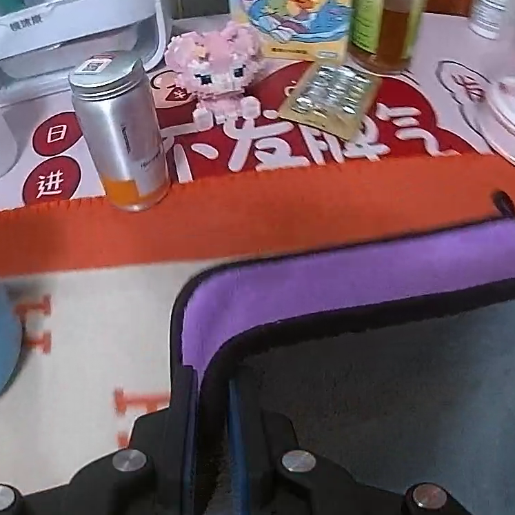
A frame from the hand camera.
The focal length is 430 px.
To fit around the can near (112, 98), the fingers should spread 0.050 meters.
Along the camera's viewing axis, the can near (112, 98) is 0.237 meters out.
